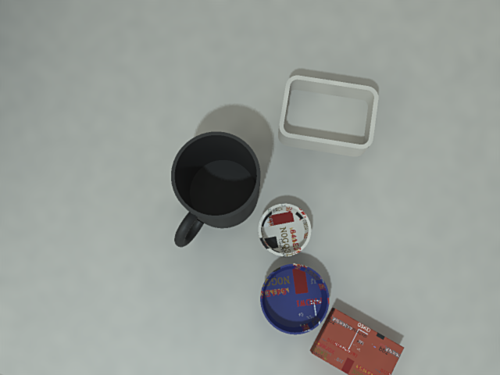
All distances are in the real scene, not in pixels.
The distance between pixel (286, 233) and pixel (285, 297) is 6.6 centimeters.
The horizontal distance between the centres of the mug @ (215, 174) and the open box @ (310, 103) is 13.9 centimeters.
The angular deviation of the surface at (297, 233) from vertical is 90°.
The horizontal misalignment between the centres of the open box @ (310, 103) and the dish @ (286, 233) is 13.2 centimeters.
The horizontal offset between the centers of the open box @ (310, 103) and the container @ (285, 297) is 19.6 centimeters.
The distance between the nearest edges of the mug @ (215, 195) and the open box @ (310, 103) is 4.5 centimeters.
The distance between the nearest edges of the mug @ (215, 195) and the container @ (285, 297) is 6.0 centimeters.
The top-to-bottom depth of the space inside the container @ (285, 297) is 2.2 centimeters.
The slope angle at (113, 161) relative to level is 0°.
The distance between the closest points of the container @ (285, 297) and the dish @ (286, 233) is 0.8 centimeters.
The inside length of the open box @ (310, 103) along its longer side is 8.9 centimeters.
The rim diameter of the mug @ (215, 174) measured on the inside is 7.4 centimeters.
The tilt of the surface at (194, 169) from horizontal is 88°.
